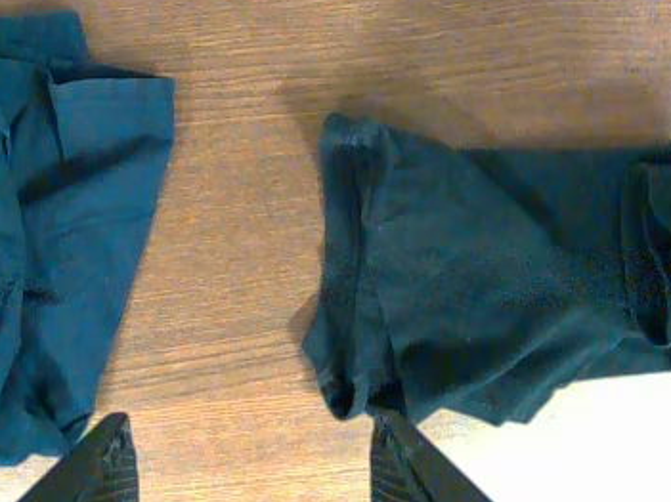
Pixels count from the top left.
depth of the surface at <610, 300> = 16.0 inches
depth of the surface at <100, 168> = 14.0 inches
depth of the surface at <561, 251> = 15.8 inches
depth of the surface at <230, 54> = 15.0 inches
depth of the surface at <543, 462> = 16.8 inches
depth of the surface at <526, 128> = 16.2 inches
